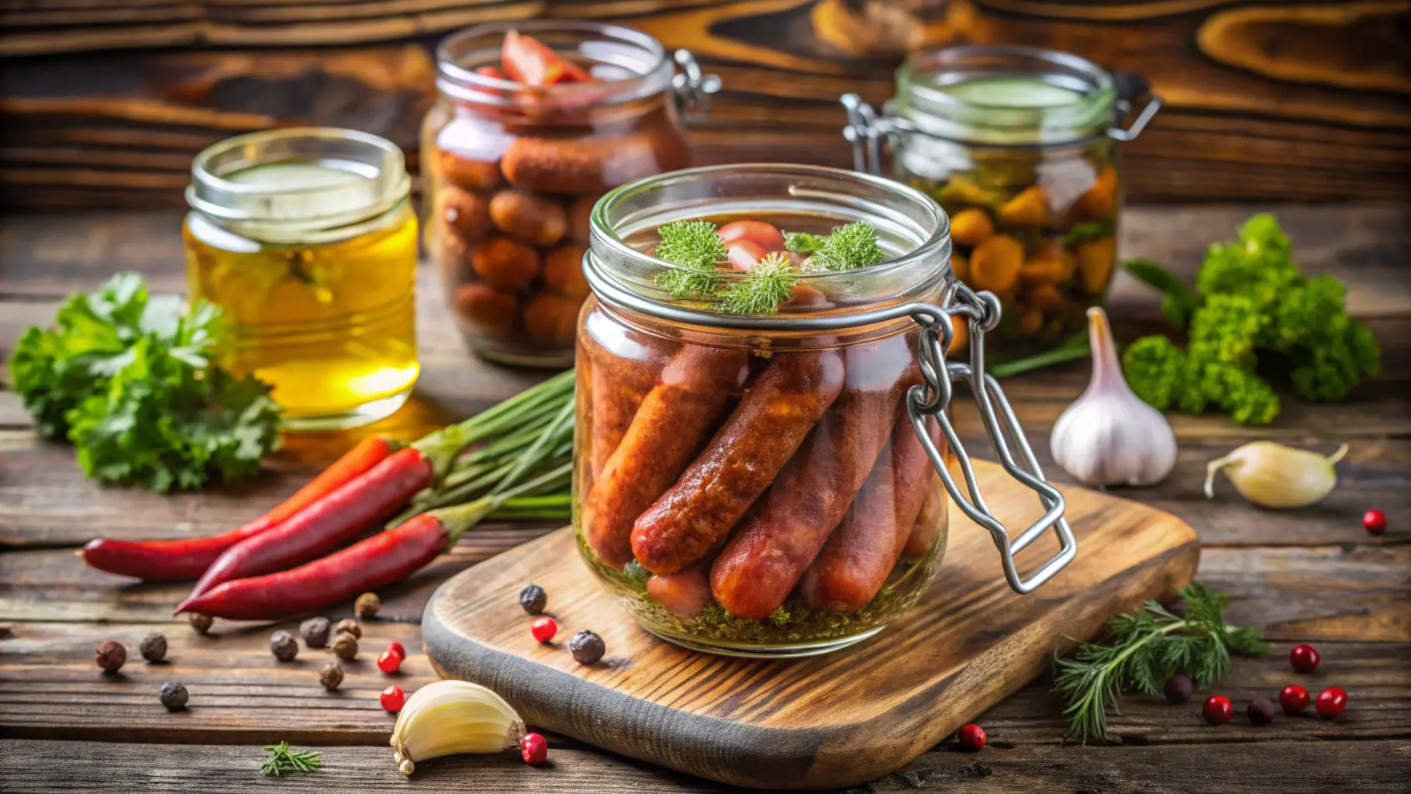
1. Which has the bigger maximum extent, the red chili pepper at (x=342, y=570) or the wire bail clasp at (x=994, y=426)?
The red chili pepper
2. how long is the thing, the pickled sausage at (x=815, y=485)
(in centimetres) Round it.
About 8 centimetres
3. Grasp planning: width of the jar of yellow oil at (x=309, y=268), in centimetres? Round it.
About 8 centimetres
